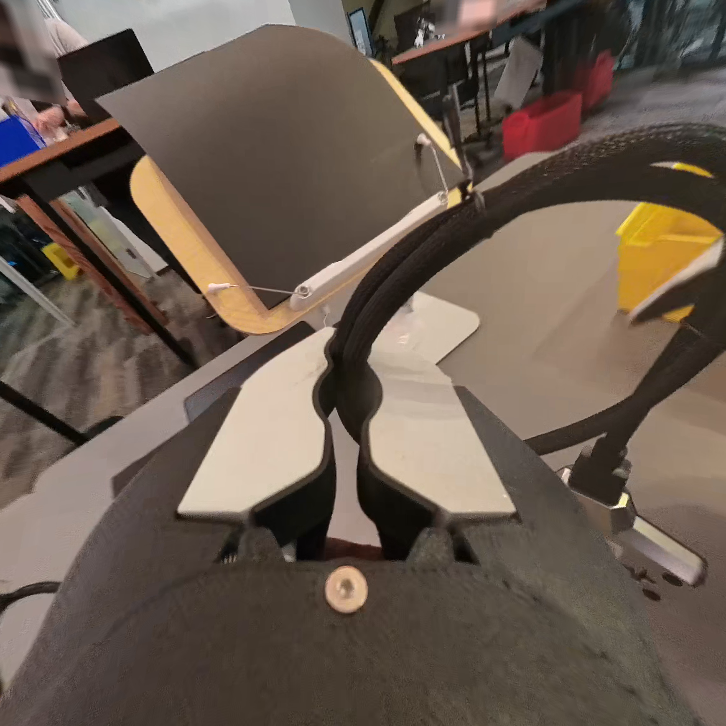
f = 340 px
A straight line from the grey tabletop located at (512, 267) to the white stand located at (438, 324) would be 16 centimetres long.
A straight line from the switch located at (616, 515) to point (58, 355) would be 390 centimetres long.
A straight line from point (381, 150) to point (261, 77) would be 17 centimetres long.
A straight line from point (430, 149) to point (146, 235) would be 167 centimetres long.
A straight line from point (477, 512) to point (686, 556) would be 21 centimetres long.
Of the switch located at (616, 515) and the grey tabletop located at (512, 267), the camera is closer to the switch.
